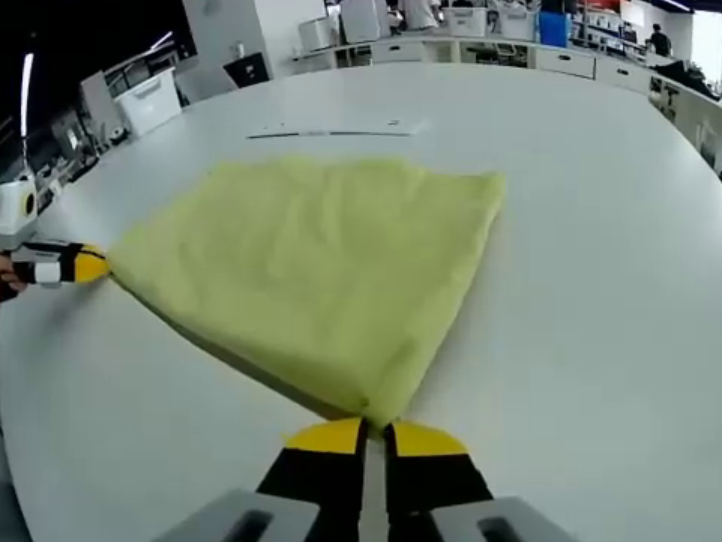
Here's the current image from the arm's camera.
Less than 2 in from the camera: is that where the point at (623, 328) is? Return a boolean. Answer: False
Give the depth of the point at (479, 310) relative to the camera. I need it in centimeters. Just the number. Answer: 15.9
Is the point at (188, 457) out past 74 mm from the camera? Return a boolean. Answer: True
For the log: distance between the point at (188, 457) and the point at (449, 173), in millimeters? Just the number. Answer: 285
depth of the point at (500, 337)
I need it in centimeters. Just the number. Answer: 14.4
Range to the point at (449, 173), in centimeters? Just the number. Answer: 26.5
